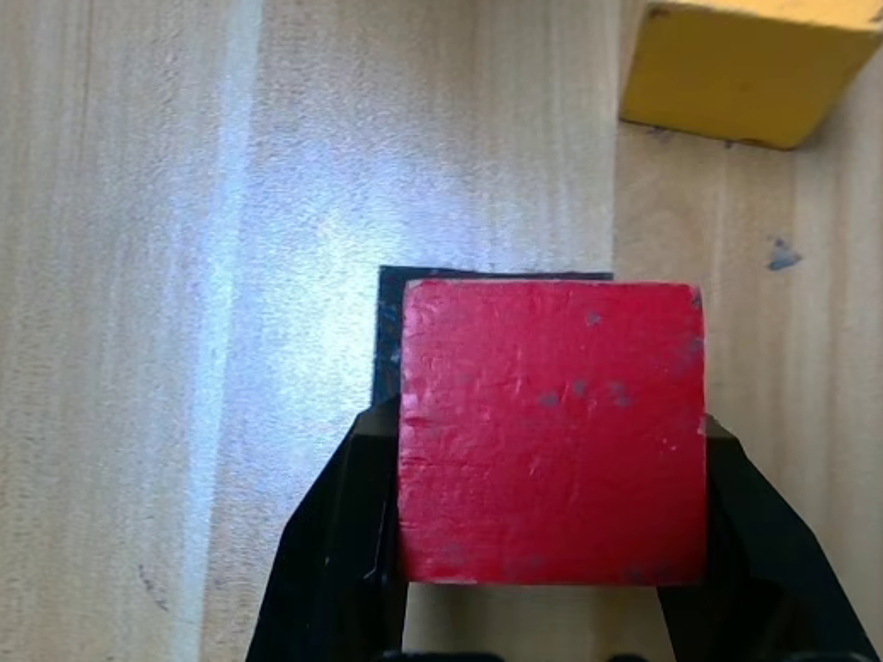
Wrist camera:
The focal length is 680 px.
the red block - width: 0.040 m
